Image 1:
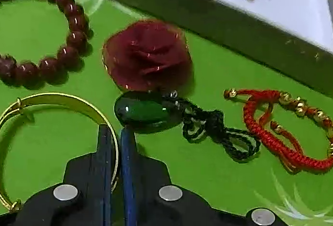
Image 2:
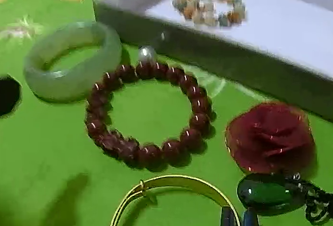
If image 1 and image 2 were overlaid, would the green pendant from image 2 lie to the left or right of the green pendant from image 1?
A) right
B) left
A
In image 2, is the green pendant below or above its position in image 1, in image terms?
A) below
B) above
A
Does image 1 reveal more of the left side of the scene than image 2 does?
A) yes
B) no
B
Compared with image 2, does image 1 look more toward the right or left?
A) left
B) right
B
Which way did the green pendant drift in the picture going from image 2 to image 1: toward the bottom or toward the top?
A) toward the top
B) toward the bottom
A
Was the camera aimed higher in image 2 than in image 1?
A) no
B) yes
B
